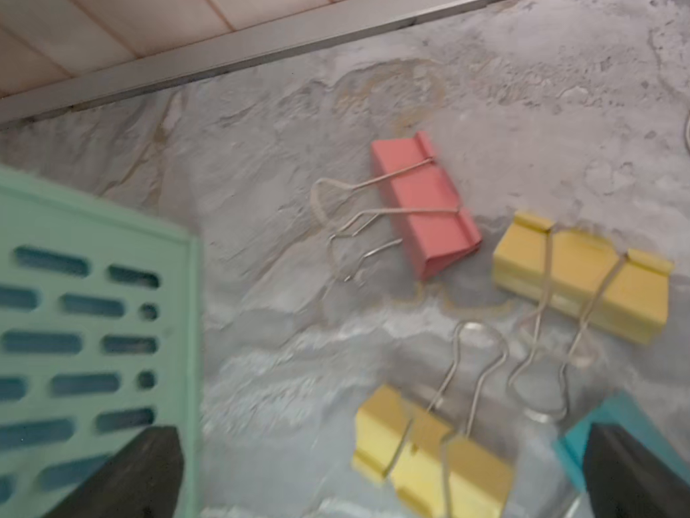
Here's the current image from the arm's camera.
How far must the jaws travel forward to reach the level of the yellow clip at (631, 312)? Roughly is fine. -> 4 centimetres
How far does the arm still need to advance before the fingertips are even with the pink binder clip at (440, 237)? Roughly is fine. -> 7 centimetres
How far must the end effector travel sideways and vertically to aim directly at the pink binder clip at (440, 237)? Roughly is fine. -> 2 centimetres right / 0 centimetres up
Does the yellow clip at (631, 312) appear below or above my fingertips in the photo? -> above
